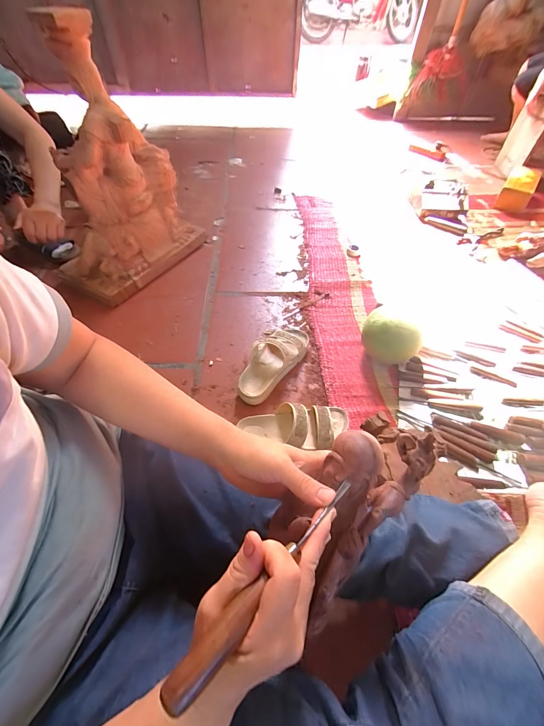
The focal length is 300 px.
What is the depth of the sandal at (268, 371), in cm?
70.2
